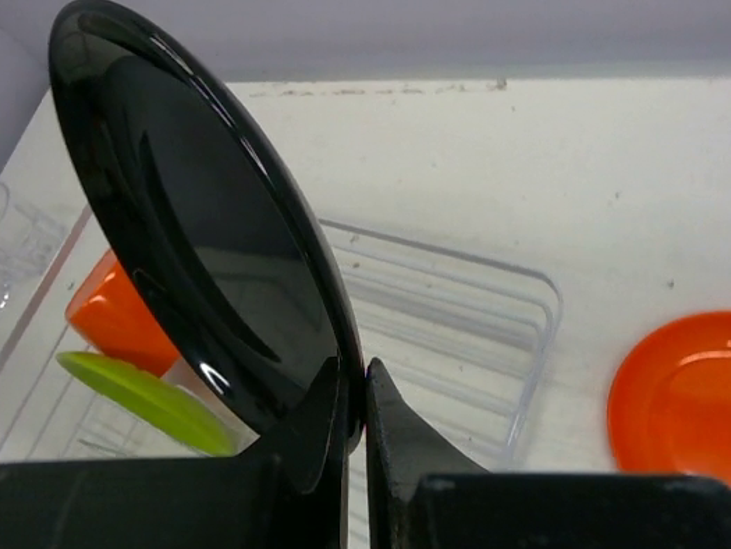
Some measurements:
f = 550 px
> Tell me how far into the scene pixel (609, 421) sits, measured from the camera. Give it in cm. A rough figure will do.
~35 centimetres
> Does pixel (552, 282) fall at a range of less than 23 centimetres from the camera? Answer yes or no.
no
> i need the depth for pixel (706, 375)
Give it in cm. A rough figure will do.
~35 centimetres
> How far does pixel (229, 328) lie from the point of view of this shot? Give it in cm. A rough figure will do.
~20 centimetres
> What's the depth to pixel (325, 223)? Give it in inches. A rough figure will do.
~20 inches
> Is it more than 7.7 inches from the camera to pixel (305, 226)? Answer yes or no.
no
